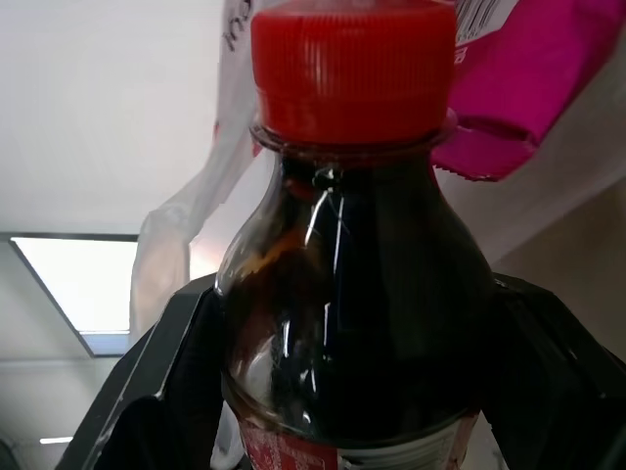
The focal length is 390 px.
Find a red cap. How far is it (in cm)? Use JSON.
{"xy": [352, 69], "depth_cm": 5.4}
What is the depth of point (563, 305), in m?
0.068
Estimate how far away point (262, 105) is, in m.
0.065
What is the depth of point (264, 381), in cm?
6.8
